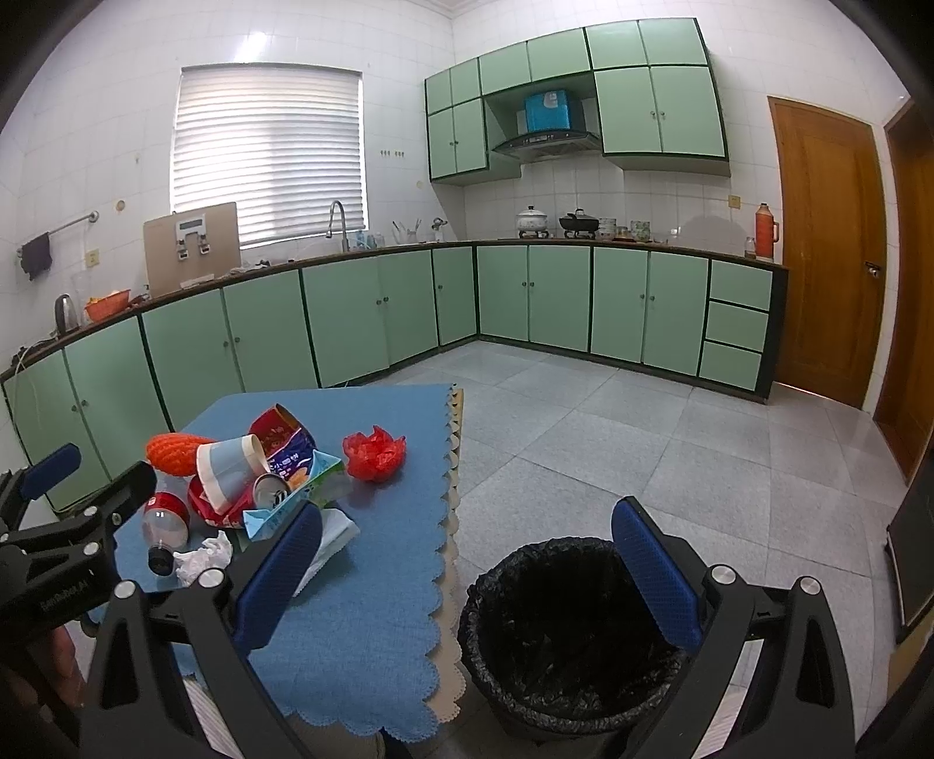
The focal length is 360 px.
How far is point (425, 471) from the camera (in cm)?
40.4
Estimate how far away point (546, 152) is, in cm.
210.2
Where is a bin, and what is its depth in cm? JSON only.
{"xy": [567, 637], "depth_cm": 53.5}
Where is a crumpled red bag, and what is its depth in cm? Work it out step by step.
Pixel: (374, 453)
Opposite edges: (371, 432), (382, 482)
Size in pixels = sqrt((382 - 371)^2 + (482 - 432)^2) = 51 px
Actual size ≈ 5.9 cm
Depth = focal length * actual size / size in pixels = 360 * 5.9 / 51 = 41.6 cm
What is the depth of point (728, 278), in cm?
142.0
